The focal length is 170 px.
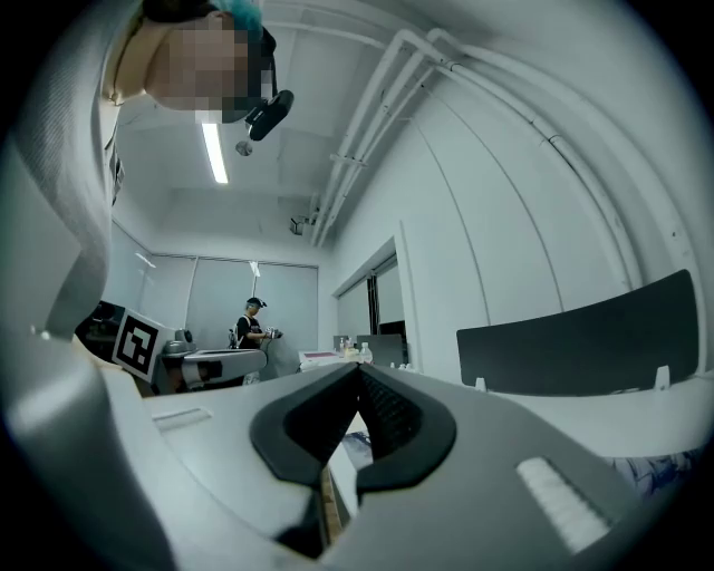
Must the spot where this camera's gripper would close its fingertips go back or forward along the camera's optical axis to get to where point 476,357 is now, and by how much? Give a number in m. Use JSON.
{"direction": "forward", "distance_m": 0.424}

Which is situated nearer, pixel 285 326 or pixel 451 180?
pixel 451 180

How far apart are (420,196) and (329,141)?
1954mm

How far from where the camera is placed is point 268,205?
3266 mm

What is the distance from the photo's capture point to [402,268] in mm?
1195

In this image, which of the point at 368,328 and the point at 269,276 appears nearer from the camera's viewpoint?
the point at 368,328

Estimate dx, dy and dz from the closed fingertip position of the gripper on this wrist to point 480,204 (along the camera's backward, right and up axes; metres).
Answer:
(-0.558, 0.581, 0.411)

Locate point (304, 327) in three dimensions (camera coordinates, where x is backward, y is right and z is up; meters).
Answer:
(-2.909, -1.013, -0.867)

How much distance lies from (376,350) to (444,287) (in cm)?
76.4

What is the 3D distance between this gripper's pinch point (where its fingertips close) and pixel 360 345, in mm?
1623

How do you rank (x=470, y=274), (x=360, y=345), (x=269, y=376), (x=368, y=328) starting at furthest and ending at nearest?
(x=269, y=376) > (x=368, y=328) > (x=360, y=345) > (x=470, y=274)

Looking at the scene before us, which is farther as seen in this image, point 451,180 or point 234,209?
point 234,209

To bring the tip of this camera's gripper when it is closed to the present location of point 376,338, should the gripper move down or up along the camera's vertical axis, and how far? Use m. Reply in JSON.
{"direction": "down", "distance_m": 0.422}

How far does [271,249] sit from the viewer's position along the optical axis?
3072mm

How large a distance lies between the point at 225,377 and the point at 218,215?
4.102 meters

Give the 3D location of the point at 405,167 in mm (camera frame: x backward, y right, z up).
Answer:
(-1240, 383, 941)

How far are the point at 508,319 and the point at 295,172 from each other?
11.127 ft

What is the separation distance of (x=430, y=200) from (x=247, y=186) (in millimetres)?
3559

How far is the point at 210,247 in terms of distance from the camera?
8.493 ft

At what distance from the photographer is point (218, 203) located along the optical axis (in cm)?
283.0

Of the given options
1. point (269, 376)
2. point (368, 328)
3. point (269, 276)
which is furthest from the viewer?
point (269, 276)

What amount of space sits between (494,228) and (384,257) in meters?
1.153

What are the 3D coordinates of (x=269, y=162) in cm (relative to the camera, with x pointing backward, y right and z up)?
(-232.3, -154.0, 199.9)

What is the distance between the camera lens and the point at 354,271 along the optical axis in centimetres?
211.5

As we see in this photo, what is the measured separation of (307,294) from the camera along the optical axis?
10.179ft

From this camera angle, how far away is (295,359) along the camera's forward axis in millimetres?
2683

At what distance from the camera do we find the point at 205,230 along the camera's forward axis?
8.573 feet
